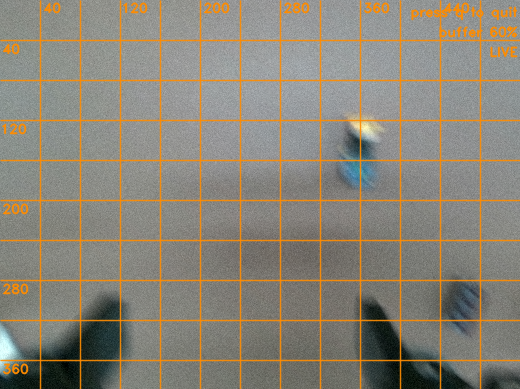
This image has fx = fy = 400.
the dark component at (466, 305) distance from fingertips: 43.9 centimeters
